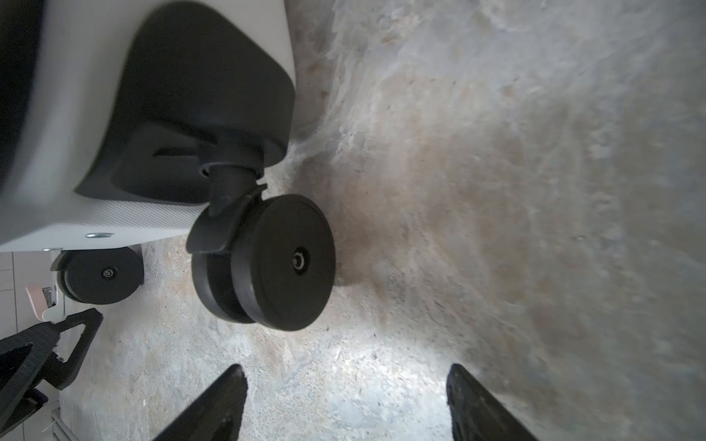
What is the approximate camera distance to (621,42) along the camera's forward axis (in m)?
0.08

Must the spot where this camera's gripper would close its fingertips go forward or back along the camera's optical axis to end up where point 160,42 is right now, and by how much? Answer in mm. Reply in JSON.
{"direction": "back", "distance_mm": 26}

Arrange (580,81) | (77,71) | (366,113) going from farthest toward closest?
(366,113), (580,81), (77,71)

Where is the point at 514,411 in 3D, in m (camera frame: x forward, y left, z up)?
(0.096, -0.069, -0.063)

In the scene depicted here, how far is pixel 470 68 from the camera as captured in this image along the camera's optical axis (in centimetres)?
10.0

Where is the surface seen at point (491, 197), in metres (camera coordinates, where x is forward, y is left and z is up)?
(0.098, -0.060, 0.015)

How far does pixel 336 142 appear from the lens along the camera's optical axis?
0.14 meters

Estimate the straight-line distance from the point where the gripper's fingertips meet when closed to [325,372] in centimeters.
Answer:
5.6

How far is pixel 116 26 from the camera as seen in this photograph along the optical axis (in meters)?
0.06

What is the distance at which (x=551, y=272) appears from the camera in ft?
0.29

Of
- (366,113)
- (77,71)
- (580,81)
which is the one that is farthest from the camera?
(366,113)

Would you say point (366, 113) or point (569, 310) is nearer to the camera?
point (569, 310)

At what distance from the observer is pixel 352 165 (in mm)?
131

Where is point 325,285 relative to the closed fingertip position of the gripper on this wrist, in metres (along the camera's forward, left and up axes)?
(0.032, 0.006, 0.027)

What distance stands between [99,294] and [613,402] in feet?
1.22

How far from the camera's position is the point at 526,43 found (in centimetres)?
9.1

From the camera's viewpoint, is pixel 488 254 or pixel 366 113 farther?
pixel 366 113

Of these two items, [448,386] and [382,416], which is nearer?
[448,386]

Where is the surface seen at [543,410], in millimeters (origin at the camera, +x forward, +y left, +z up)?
(92, -76, -60)

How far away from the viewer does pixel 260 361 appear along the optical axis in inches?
6.88

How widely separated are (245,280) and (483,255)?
94mm

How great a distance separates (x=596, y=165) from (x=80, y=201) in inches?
7.10

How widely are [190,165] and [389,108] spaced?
0.09 metres

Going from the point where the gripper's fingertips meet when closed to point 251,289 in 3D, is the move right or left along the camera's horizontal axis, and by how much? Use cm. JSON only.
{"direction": "left", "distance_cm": 3.2}

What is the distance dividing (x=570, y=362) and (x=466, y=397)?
0.04 metres

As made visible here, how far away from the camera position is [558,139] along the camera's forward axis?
0.285 ft

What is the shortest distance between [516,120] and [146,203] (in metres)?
0.16
